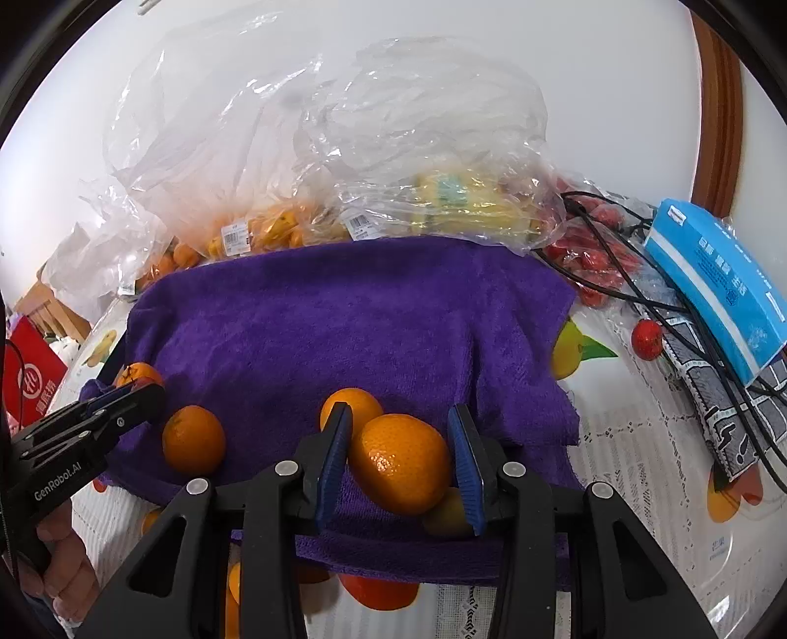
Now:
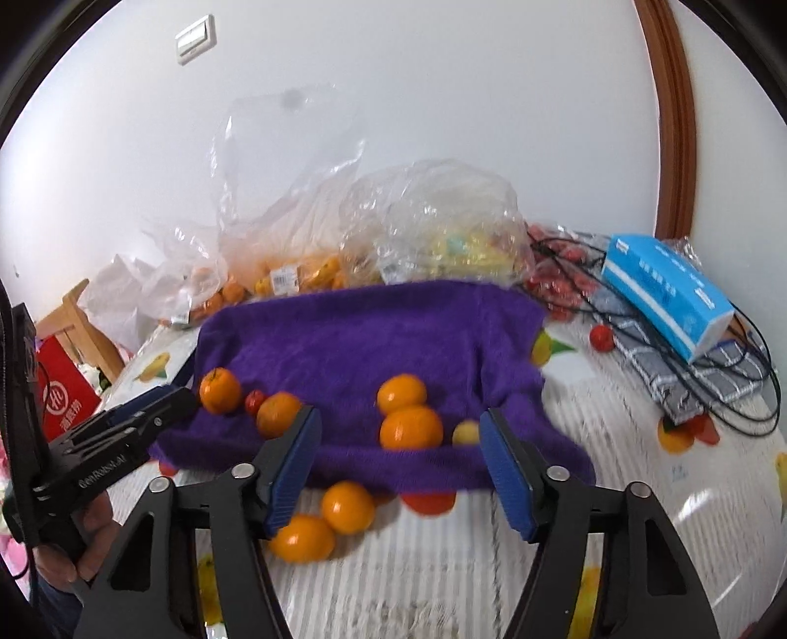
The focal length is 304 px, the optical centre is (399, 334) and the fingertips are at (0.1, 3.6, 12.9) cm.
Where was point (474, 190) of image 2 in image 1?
[479, 104]
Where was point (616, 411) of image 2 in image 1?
[662, 457]
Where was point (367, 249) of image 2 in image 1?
[328, 194]
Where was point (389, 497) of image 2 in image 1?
[321, 576]
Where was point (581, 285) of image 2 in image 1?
[621, 259]
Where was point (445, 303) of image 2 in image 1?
[431, 270]
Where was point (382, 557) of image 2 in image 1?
out of view
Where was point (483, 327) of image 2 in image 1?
[484, 309]
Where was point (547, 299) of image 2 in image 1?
[575, 274]
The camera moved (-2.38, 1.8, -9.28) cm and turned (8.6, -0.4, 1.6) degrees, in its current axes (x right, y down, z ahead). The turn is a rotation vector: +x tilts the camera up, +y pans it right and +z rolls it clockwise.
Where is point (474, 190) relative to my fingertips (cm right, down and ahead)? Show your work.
Match in image 1: (479, 104)
Lens distortion: too large to triangulate
Depth by eye ~ 20.7 cm
Right of the camera ~ 5.7 cm
Down from the camera ~ -10.9 cm
Offset = (right, down, depth) - fingertips = (5.7, -10.9, 20.7) - (0.1, 3.6, 12.9) = (5.6, -14.5, 7.8) cm
Is that point where the fingertips would close? no
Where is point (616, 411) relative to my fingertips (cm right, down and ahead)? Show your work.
Match in image 1: (662, 457)
Lens distortion: too large to triangulate
Depth by eye ~ 19.1 cm
Right of the camera ~ 17.3 cm
Down from the camera ~ 6.1 cm
Offset = (right, down, depth) - fingertips = (17.3, 6.1, 19.1) - (0.1, 3.6, 12.9) = (17.2, 2.5, 6.2) cm
Is that point where the fingertips would close? no
